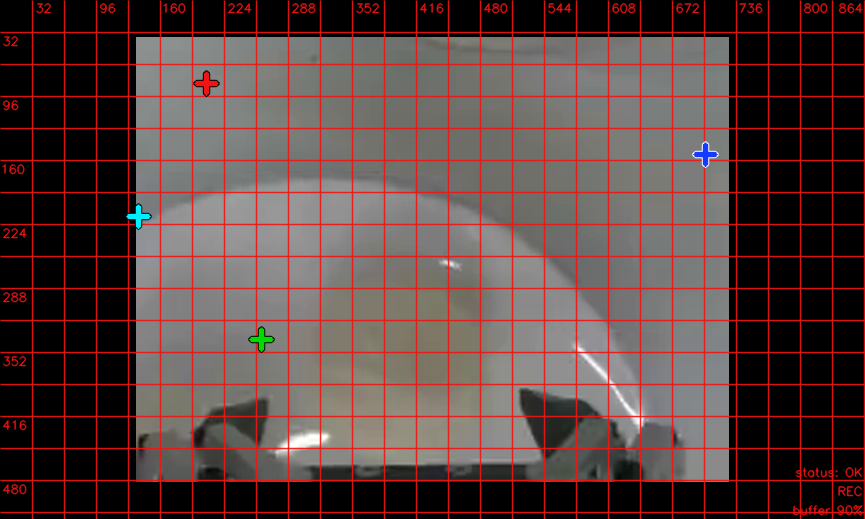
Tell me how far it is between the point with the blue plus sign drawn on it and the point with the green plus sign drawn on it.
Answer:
254 mm
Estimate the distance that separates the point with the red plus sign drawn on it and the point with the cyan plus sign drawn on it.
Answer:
64 mm
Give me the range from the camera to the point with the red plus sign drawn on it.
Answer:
262 mm
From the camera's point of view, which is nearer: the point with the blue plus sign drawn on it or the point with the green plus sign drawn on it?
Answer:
The point with the green plus sign drawn on it
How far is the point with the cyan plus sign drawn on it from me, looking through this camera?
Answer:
249 mm
